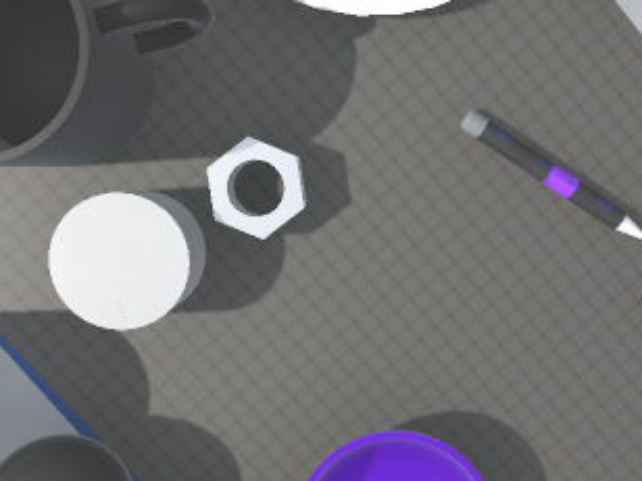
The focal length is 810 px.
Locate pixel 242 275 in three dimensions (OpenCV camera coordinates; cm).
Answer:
(-3.5, 1.6, 37.5)

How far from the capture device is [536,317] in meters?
0.371

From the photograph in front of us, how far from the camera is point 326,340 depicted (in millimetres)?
376

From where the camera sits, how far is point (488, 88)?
1.192 ft

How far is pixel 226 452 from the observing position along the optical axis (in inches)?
15.08

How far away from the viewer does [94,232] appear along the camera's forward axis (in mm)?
339

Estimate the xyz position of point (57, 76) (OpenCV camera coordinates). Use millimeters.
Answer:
(-114, -72, 367)

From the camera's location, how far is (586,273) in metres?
0.368

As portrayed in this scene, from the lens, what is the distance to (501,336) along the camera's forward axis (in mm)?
373

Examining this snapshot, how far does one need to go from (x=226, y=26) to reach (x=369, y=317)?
146mm

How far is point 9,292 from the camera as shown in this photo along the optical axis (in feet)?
1.249
